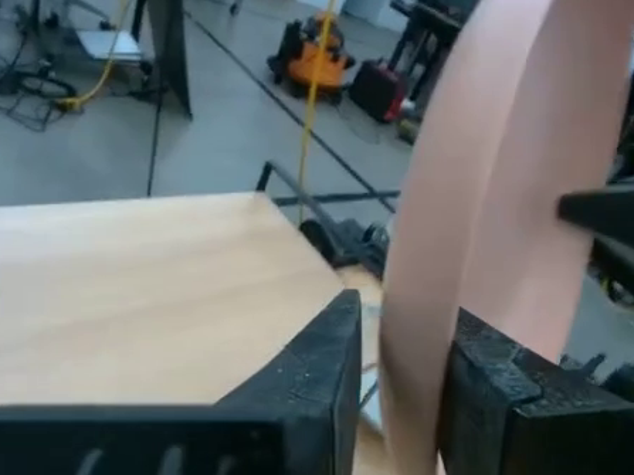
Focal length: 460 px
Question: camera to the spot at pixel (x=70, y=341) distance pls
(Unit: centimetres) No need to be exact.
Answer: I'd say 24 cm.

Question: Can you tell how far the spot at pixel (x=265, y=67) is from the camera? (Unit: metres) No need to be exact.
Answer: Maybe 3.25 m.

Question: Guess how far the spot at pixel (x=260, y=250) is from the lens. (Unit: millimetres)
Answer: Its depth is about 367 mm.

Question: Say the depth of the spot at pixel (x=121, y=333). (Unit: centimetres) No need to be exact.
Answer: 26 cm from the camera.

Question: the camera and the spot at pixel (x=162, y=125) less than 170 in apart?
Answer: yep

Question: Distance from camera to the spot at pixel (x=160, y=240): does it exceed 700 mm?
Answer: nope

